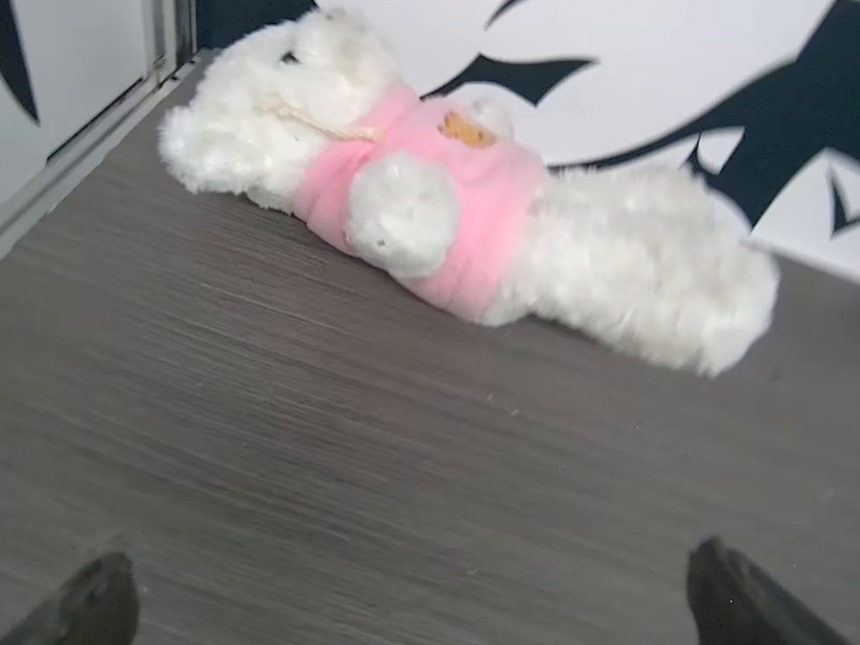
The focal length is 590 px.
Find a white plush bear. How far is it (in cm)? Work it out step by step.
Position in the image: (609, 253)
Edge pixels: (205, 72), (763, 332)
Size in the image = sqrt((763 - 205)^2 + (332 - 72)^2) = 616 px
True size ≈ 29.3 cm
Depth = focal length * true size / size in the image = 590 * 29.3 / 616 = 28.1 cm
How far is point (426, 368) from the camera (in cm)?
31.9
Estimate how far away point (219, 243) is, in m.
0.34
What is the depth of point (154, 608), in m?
0.22
